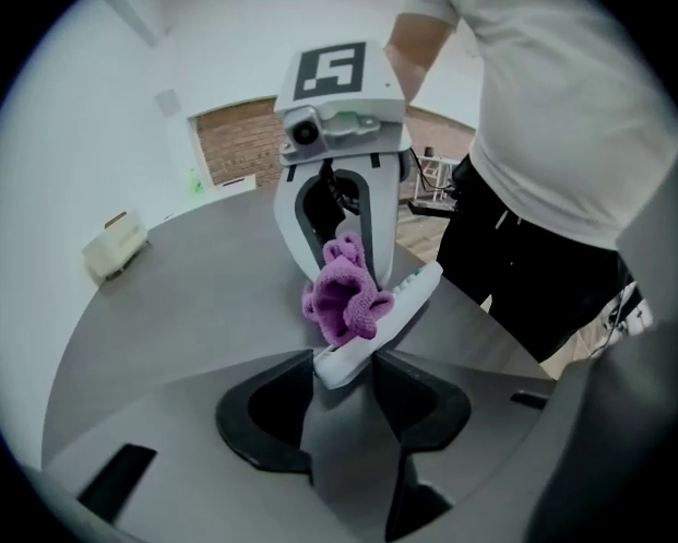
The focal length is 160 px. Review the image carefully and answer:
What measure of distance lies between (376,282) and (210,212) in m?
0.669

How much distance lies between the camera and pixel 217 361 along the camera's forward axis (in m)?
0.121

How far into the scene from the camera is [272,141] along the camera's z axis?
4.162 ft

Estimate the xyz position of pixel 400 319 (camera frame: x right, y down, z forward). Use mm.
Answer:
(43, 34, 109)

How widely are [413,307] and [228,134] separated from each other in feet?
6.218

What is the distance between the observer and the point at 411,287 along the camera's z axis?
12.4 cm

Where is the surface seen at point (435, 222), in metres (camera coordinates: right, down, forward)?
(1.326, -0.680, 2.045)

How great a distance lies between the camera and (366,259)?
10.5 cm

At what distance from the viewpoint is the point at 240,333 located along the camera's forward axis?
144 mm

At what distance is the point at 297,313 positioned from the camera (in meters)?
0.162

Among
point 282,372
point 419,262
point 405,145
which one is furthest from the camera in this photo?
point 419,262

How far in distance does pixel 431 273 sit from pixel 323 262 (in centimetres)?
9.6

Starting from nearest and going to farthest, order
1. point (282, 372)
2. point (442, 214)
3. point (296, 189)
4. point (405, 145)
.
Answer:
1. point (282, 372)
2. point (405, 145)
3. point (296, 189)
4. point (442, 214)

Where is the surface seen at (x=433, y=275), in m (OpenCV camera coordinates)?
(0.085, 0.004, 0.136)

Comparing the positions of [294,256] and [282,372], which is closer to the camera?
[282,372]

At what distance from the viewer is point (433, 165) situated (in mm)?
1838

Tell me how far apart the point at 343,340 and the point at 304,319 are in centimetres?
7.7

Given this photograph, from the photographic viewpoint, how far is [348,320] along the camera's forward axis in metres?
0.076

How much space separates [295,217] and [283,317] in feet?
0.323

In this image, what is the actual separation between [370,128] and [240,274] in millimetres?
226

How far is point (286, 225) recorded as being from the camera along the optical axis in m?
0.121

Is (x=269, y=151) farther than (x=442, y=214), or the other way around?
(x=269, y=151)

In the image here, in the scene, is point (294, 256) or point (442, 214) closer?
point (294, 256)
